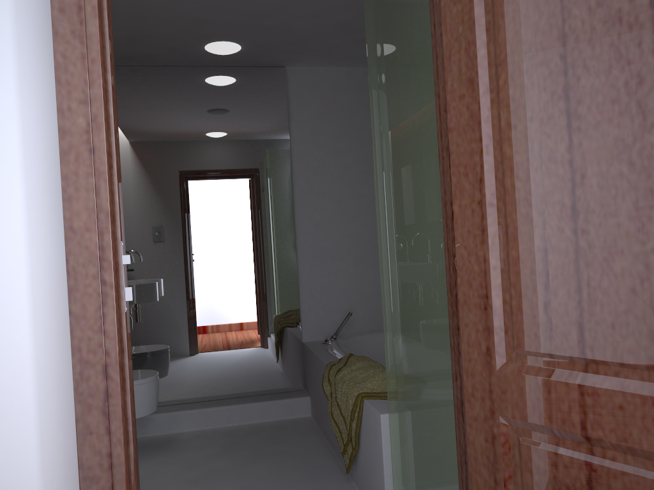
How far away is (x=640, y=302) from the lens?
89cm

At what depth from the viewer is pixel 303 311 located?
3.85m

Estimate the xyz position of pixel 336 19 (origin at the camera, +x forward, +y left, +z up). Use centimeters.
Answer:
(309, -5, 123)

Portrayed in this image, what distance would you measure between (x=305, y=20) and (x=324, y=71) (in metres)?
0.83

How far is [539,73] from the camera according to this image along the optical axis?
1.01m

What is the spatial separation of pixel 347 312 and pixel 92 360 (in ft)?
9.65

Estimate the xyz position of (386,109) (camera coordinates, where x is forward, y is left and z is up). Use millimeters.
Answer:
(2028, -212, 486)

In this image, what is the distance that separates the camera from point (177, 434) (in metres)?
3.46

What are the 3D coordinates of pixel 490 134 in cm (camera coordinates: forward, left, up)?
(111, -32, 22)

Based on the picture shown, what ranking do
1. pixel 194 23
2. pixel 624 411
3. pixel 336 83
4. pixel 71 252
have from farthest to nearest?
pixel 336 83 > pixel 194 23 > pixel 71 252 > pixel 624 411

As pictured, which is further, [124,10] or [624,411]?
[124,10]

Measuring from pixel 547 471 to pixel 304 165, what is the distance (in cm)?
303

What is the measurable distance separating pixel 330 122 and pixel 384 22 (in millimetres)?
1921

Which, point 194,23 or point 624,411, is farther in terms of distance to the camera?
point 194,23

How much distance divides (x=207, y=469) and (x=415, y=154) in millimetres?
1989

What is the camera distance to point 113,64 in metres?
1.12

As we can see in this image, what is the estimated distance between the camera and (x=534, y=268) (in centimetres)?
104

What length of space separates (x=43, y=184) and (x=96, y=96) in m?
0.20

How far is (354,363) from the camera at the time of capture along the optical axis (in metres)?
2.80

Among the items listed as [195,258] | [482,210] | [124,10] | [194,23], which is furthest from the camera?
[195,258]

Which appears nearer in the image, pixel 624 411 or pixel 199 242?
pixel 624 411

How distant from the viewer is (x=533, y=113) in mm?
1027

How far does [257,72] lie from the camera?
378 cm
